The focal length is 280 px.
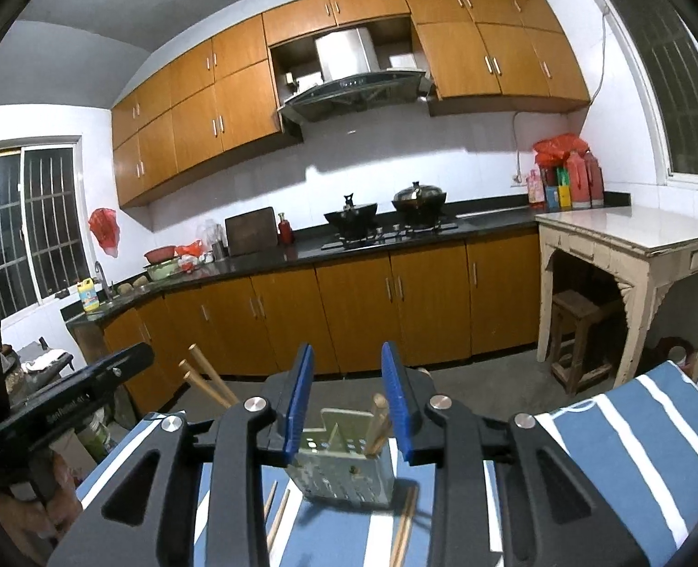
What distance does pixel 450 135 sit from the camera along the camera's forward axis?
1.628 meters

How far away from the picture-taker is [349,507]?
0.977 feet

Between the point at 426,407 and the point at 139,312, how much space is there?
1.942 m

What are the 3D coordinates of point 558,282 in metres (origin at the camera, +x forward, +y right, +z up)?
(1.188, 1.102, 0.002)

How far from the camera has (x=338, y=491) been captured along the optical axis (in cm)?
28.7

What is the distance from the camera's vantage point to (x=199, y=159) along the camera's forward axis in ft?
5.112

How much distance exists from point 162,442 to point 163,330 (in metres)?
2.021

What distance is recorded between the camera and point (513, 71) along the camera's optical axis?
1.096m

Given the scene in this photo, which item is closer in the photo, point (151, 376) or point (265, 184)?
point (151, 376)

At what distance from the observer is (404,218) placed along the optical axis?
1602mm

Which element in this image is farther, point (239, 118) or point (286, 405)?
point (239, 118)

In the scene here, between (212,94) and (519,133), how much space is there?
2127 mm

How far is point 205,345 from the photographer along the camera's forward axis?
174.6 centimetres

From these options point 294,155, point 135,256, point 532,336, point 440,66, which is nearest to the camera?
point 440,66

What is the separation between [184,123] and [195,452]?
2.138 m

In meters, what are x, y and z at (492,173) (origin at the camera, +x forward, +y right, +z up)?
(1.650, 0.984, 0.744)

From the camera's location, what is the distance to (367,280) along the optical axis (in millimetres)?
1421
